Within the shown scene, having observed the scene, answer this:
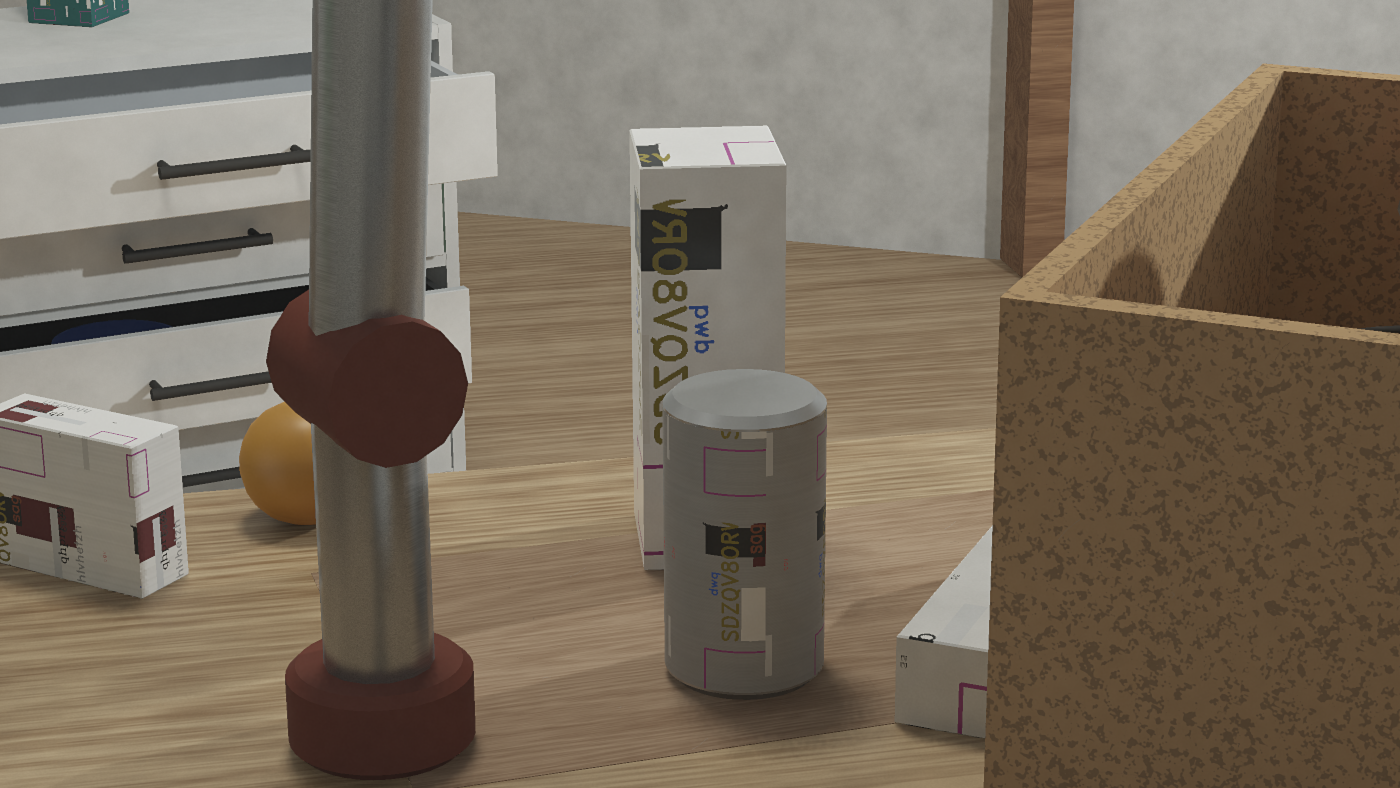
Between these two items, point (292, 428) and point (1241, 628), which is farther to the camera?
point (292, 428)

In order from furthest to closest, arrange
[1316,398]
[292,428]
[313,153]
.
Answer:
[292,428] → [313,153] → [1316,398]

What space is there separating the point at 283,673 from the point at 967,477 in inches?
14.88

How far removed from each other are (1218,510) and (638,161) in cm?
38.8

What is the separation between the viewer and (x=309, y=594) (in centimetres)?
122.0

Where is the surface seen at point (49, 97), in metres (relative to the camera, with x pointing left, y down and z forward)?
(0.618, -0.282, 2.615)

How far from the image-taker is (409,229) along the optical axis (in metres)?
1.00

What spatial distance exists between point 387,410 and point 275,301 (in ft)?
6.21

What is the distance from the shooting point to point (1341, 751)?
89.4cm

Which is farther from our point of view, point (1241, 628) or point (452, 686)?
point (452, 686)

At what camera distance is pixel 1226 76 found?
3.75 m

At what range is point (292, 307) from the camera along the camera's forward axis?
103.6 cm

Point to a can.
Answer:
[744,532]

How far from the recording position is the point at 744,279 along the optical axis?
1.20 meters

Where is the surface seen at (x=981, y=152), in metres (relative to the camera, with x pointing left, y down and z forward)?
(-0.398, -0.341, 3.892)

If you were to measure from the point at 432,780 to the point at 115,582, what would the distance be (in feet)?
0.79

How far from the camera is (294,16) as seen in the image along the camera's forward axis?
8.804 ft

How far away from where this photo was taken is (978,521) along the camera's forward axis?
1.30 m
